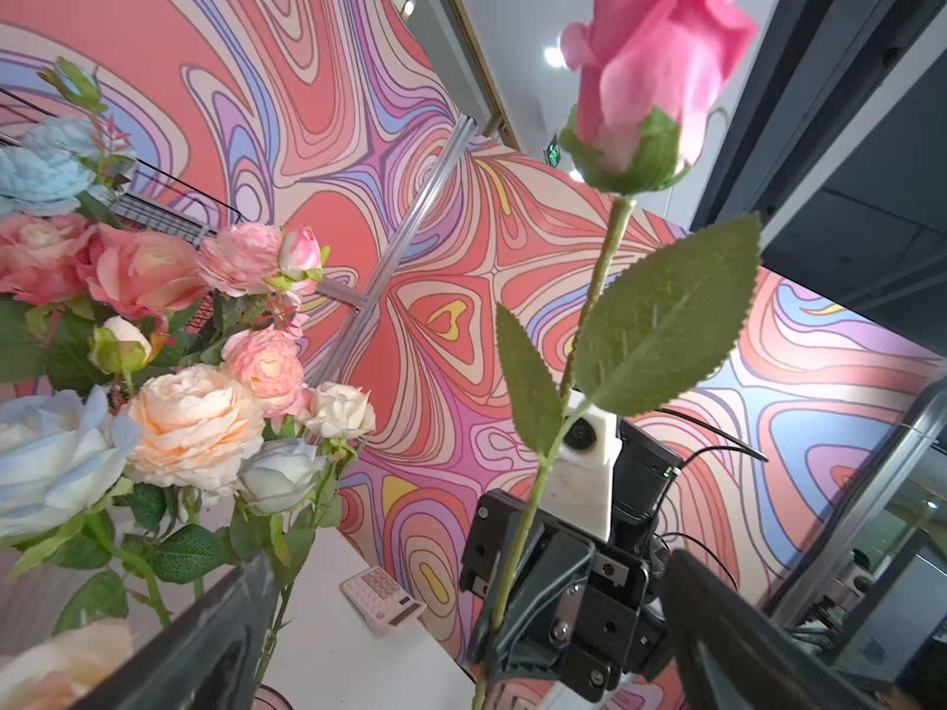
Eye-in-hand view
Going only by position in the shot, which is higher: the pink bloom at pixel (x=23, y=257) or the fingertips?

The pink bloom at pixel (x=23, y=257)

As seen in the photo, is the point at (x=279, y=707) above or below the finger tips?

Below

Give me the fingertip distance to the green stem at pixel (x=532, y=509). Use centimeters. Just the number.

7.9

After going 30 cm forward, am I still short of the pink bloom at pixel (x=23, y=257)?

No

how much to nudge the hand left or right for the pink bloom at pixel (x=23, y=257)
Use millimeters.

left by 300

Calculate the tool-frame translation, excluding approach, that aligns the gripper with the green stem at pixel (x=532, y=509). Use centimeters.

right by 2.9; down by 4.3

